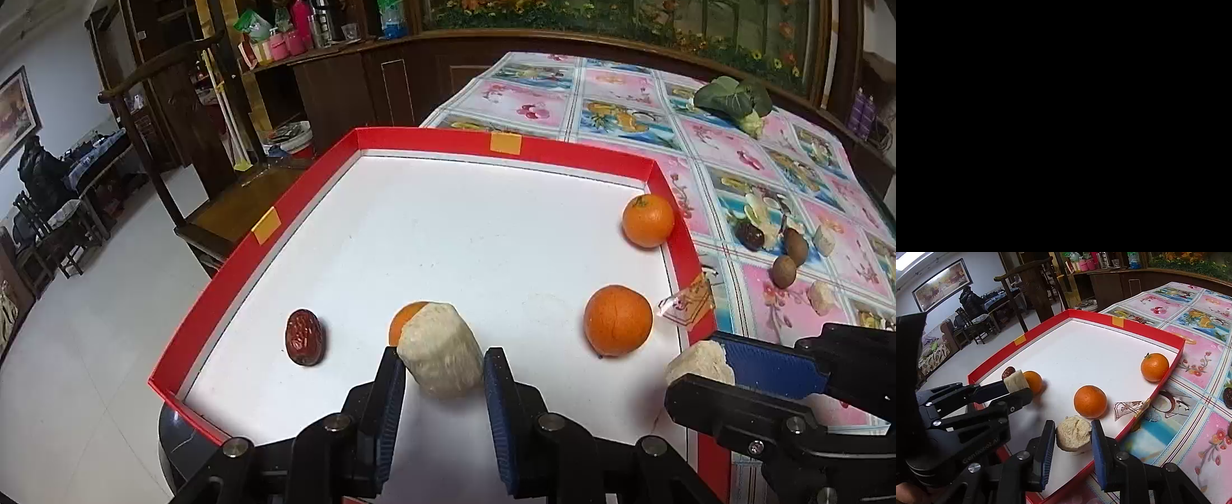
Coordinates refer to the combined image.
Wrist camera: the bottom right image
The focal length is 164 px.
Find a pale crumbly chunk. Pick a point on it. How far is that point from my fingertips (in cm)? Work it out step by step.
Where the fingertips would meet: pixel (1072, 429), depth ~ 12.9 cm
Pale crumbly chunk: pixel (1074, 433), depth ~ 11.4 cm
Forward = object depth - fingertip depth = 11.4 - 12.9 = -1.5 cm
Right of the fingertips ~ 0.1 cm
Down from the fingertips ~ -0.1 cm
Straight-line distance = sqrt(forward**2 + right**2 + down**2) = sqrt((-1.5)**2 + 0.1**2 + (-0.1)**2) = 1.5 cm
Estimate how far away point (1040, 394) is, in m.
0.214
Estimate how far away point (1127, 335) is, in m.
0.262
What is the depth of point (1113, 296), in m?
1.394
